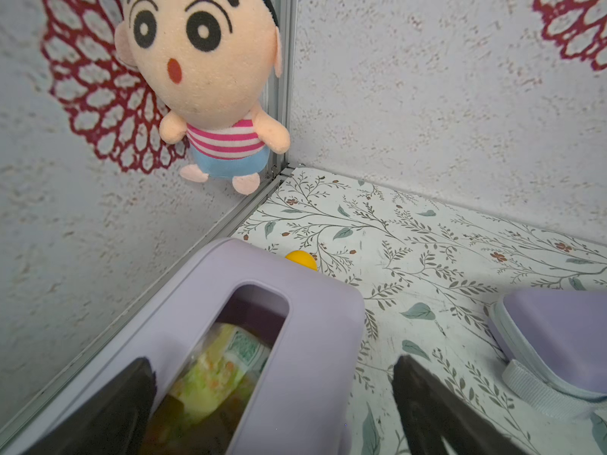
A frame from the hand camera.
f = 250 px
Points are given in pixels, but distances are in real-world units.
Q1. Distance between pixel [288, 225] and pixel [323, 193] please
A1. about 8.9 centimetres

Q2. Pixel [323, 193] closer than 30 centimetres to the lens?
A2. nope

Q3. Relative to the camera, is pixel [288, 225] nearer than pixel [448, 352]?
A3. nope

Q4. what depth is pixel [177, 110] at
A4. about 21.5 centimetres

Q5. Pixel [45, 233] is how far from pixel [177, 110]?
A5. about 14.3 centimetres

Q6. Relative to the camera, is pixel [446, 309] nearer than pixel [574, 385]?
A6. nope

